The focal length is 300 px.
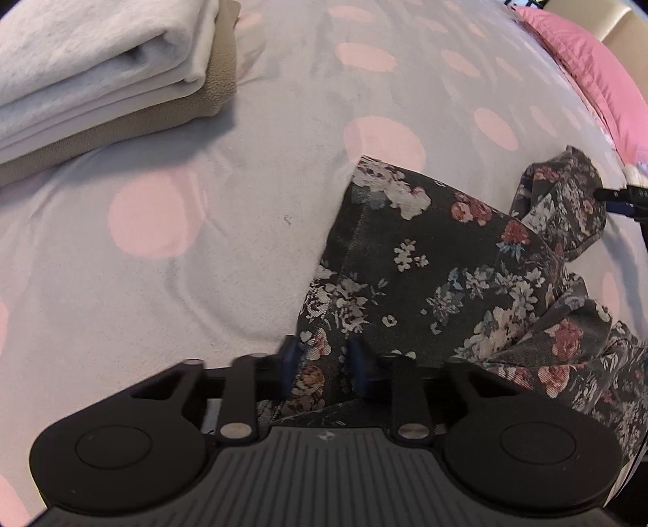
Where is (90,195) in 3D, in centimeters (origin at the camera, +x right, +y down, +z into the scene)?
(-16.3, -5.3, 15.5)

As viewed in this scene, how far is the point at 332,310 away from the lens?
158mm

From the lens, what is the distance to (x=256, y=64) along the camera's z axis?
225 mm

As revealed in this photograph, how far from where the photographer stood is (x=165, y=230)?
16.3 centimetres

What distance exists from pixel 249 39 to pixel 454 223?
0.275 meters

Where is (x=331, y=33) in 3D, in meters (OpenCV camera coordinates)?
(0.003, -0.277, 0.273)

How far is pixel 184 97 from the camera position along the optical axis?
14.6cm

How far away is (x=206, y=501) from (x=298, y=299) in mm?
133

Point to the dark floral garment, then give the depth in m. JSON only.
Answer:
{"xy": [438, 260], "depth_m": 0.153}

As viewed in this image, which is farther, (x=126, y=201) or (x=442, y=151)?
(x=442, y=151)

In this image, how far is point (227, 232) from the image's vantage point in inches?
6.76

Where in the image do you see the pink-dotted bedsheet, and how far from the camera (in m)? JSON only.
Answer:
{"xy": [170, 260], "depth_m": 0.159}

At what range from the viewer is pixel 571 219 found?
0.901 ft

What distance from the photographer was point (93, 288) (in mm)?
141

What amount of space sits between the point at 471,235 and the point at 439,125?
161 mm

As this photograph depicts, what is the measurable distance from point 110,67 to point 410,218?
0.180 m

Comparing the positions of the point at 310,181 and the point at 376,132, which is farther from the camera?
the point at 376,132

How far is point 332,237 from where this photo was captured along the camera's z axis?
16.1 centimetres

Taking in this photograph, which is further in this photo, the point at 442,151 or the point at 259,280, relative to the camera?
the point at 442,151
